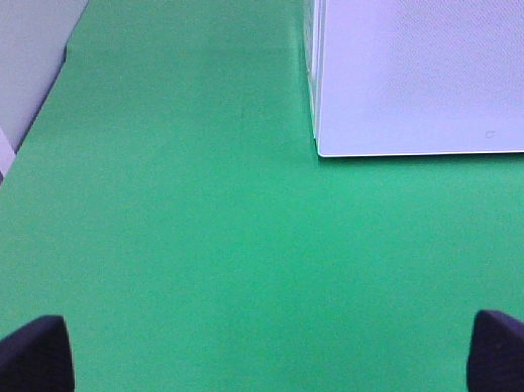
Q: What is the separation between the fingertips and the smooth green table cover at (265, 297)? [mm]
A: 317
